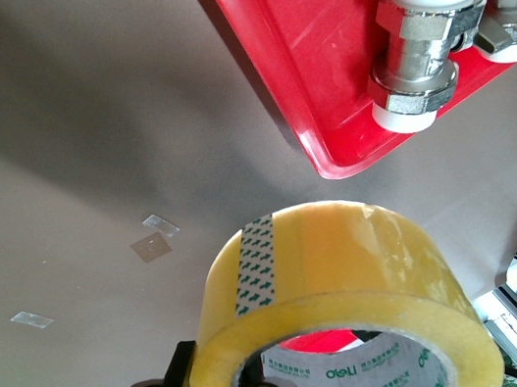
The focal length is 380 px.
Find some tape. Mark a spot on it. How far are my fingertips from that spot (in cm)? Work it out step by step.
Where the fingertips would meet: at (218, 362), depth ≈ 16.4 cm
Tape: at (349, 266), depth ≈ 11.9 cm
Forward = object depth − fingertip depth = 11.9 − 16.4 = -4.5 cm
Right of the fingertips ≈ 4.4 cm
Down from the fingertips ≈ -4.7 cm
Straight-line distance = √(forward² + right² + down²) = √((-4.5)² + 4.4² + (-4.7)²) = 7.9 cm
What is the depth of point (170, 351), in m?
0.460
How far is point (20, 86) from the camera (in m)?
0.169
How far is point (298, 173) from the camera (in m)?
0.303
